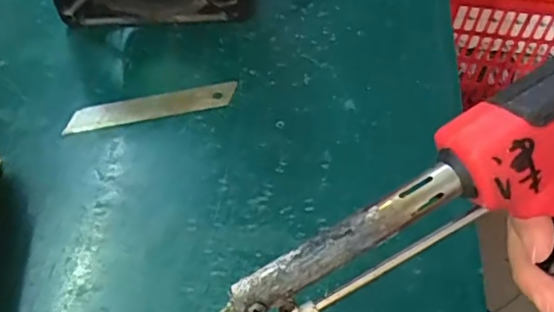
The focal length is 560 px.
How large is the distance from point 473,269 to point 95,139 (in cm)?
21.3

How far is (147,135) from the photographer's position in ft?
1.048

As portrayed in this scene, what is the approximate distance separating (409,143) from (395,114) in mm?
22

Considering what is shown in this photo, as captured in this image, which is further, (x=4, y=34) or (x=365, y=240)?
(x=4, y=34)

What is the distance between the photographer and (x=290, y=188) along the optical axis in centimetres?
30.1

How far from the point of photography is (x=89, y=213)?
0.296m

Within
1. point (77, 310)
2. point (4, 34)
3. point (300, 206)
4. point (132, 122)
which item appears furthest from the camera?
point (4, 34)

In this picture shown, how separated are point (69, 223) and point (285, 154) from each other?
120 mm

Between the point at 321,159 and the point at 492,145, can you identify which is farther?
the point at 321,159

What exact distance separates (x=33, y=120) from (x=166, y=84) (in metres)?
0.080

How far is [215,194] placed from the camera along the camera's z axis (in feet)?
0.986

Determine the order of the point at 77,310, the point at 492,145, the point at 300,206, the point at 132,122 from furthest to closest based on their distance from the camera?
1. the point at 132,122
2. the point at 300,206
3. the point at 77,310
4. the point at 492,145

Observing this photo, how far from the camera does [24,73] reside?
347 mm

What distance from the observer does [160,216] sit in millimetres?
292

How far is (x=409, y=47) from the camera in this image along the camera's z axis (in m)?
0.354

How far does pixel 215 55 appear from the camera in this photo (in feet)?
1.165

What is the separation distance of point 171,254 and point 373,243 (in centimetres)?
12.9

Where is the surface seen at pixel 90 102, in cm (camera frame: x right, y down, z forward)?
(-11.1, -3.2, 33.7)

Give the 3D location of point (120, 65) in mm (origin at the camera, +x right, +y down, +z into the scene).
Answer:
(-98, -57, 354)

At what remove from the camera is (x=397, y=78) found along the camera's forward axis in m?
0.346

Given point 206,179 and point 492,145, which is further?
point 206,179

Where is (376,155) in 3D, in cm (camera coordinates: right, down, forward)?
(5.6, 0.0, 31.6)

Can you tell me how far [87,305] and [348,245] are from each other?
148 millimetres
